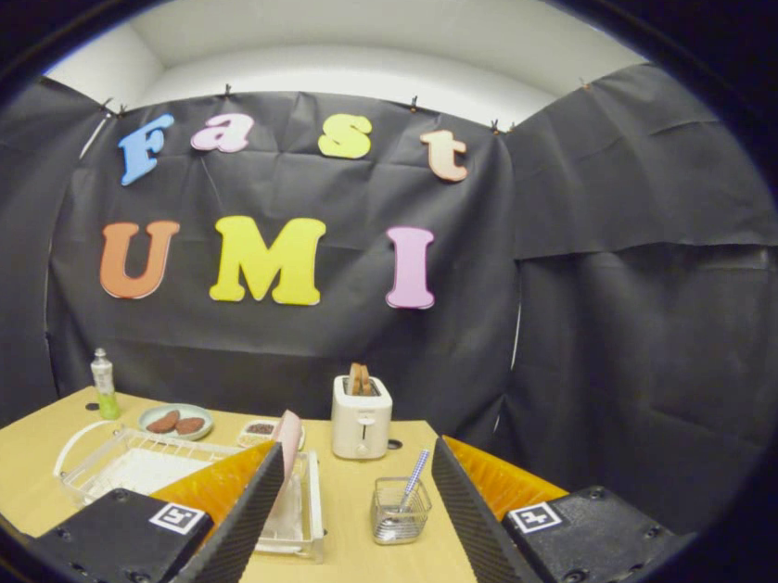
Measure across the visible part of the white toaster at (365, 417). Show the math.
Actual size ≈ 12.2 cm
Opposite edges: (332, 416), (389, 418)
Size in the image = √((389 - 332)² + (418 - 416)²) = 57 px
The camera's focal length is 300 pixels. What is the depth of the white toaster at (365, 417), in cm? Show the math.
Distance = focal length · actual size / size in the image = 300 · 12.2 / 57 = 64.2 cm
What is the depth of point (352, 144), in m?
0.876
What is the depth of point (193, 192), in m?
0.787
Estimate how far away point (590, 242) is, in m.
0.649
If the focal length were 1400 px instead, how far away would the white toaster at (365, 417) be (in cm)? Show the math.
Distance = focal length · actual size / size in the image = 1400 · 12.2 / 57 = 299.6 cm
